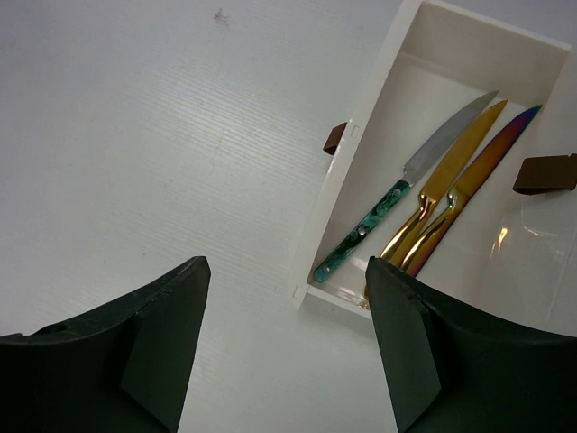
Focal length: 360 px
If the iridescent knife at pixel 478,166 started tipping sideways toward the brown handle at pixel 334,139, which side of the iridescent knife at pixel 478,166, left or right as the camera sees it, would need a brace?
Left

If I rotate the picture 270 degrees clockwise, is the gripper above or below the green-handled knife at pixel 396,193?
Below

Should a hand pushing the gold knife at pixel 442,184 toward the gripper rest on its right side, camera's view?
Yes

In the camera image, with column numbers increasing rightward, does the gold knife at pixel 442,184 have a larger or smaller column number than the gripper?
Larger

